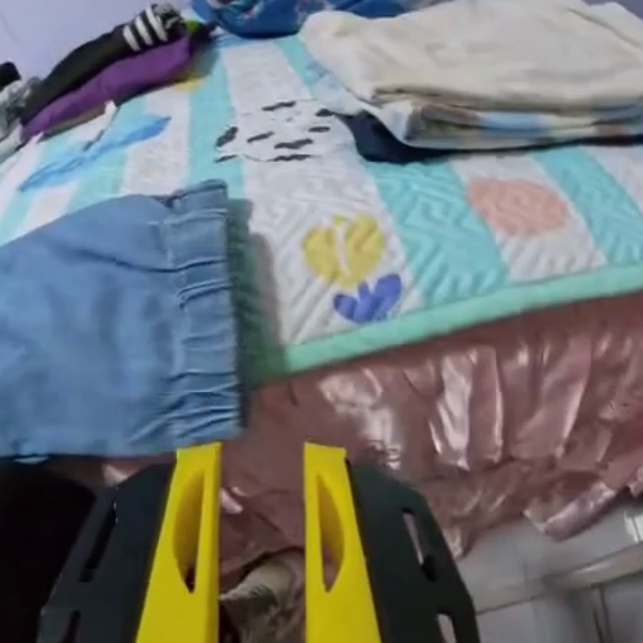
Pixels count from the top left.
- distance camera to the spot at (265, 92): 48.7 cm
- the spot at (547, 596) camera range: 48.4 cm
- the spot at (493, 376) distance to camera: 26.6 cm
- distance from camera to the spot at (495, 611): 48.7 cm
- farther of the spot at (440, 415) and the spot at (423, 337): the spot at (440, 415)
